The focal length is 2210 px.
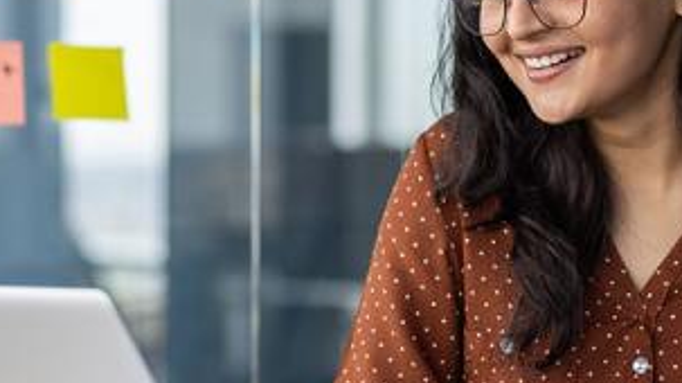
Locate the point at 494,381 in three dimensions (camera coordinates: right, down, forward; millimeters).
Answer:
(144, 180, 2087)

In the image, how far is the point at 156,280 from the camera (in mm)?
3917

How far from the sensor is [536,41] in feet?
6.68

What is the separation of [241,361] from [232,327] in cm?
6

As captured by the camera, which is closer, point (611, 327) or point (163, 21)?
point (611, 327)

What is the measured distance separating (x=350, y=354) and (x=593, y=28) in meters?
0.38

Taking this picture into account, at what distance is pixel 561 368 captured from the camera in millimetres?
2075

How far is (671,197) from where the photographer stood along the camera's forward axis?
217 centimetres

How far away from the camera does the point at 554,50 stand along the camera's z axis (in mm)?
2034

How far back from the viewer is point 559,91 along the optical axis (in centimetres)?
204

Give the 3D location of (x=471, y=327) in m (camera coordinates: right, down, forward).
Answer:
(0.12, 0.13, 2.11)

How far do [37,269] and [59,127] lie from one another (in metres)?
0.25

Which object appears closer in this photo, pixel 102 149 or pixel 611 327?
pixel 611 327

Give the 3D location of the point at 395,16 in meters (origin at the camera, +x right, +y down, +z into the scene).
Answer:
(0.10, -0.31, 3.99)

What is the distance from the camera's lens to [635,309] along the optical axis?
6.84ft

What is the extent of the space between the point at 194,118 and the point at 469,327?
183 cm

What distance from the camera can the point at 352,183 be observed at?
3.98m

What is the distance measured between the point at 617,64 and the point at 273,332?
1.98 metres

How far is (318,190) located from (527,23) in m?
1.96

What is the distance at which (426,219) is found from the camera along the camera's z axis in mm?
2131
